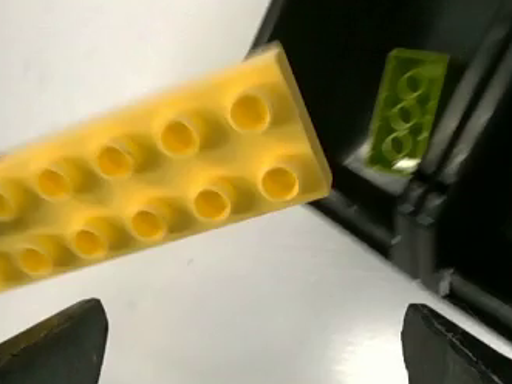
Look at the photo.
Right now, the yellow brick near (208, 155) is 44mm from the gripper tips.
